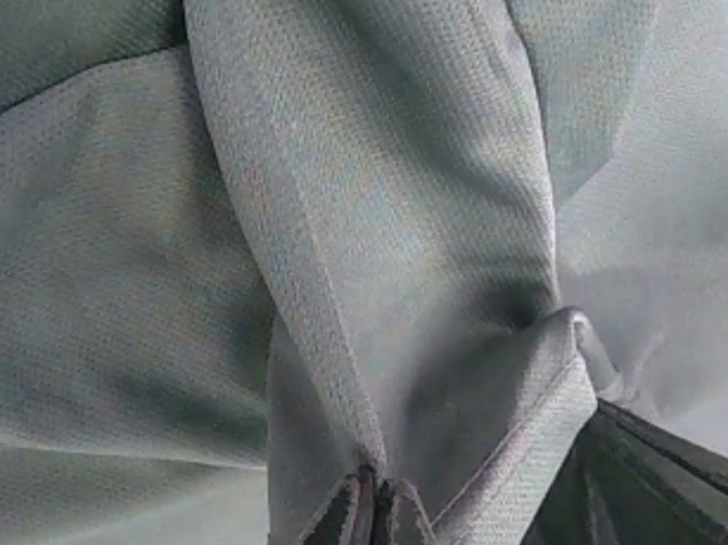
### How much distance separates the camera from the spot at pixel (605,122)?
Depth: 0.196 m.

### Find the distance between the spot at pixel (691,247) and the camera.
0.266 m from the camera.

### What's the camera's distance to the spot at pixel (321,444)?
0.174 m or so.

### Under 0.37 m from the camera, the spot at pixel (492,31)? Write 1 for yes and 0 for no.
1

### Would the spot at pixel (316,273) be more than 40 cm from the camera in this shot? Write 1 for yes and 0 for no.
0

